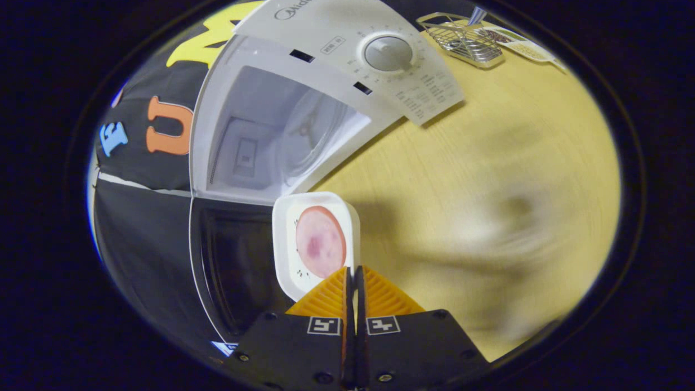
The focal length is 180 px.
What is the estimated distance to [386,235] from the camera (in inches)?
9.23

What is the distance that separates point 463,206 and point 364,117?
18.3 cm

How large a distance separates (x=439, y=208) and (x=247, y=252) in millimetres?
305

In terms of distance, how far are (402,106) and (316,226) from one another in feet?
0.556

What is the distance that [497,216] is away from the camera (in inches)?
5.27

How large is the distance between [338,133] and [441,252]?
0.793ft

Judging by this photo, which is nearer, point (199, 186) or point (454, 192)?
point (454, 192)

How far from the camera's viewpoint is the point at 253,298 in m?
0.234

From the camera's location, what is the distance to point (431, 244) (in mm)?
185

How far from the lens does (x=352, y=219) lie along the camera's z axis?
14.1 cm

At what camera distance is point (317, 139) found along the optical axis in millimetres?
308

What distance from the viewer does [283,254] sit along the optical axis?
21.7 centimetres

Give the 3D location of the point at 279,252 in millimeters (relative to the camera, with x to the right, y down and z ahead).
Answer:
(-90, 86, 215)

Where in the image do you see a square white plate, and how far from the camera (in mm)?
[285, 246], 221 mm

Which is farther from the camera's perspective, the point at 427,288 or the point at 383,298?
the point at 427,288

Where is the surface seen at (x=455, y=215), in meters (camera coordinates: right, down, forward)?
(0.118, 0.024, 0.169)

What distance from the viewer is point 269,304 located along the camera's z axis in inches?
9.94

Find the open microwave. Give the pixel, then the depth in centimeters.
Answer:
(302, 104), 37.3 centimeters

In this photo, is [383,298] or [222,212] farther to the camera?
[222,212]
